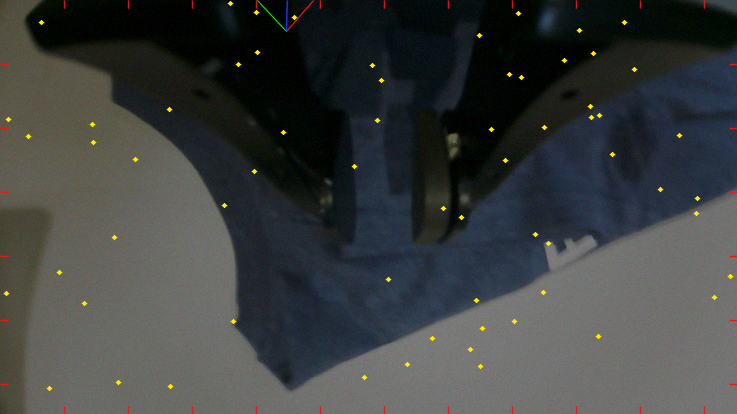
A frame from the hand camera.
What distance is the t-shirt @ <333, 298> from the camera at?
0.167 m.
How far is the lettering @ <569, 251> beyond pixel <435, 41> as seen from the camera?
0.025 m.
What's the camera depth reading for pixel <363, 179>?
0.153 m.
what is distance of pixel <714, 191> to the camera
0.171 m.
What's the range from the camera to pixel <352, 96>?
0.149 m.
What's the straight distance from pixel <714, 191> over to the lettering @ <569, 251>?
0.086 m.
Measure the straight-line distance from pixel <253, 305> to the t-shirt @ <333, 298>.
0.043 m.
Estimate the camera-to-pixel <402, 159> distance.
0.153 m.
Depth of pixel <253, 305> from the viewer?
0.168 m.
